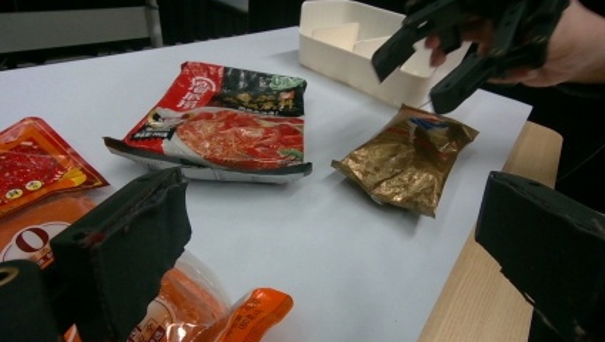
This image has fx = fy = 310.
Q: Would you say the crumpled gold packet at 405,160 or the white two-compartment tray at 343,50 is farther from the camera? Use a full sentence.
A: Seen from the camera, of the crumpled gold packet at 405,160 and the white two-compartment tray at 343,50 the further one is the white two-compartment tray.
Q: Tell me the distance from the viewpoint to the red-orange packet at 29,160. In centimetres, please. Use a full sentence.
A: Measured from the camera, the red-orange packet at 29,160 is 22.3 cm away.
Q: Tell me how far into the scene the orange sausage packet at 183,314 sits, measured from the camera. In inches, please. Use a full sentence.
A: The estimated depth of the orange sausage packet at 183,314 from the camera is 6.0 in.
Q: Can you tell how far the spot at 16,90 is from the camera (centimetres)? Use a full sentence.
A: Along the camera's viewing axis, the spot at 16,90 is 32.9 cm out.
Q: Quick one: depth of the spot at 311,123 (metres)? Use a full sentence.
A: The spot at 311,123 is at a depth of 0.359 m.
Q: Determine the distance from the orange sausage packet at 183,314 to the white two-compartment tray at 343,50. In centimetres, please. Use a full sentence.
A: A straight line from the orange sausage packet at 183,314 to the white two-compartment tray at 343,50 would be 38.8 cm long.
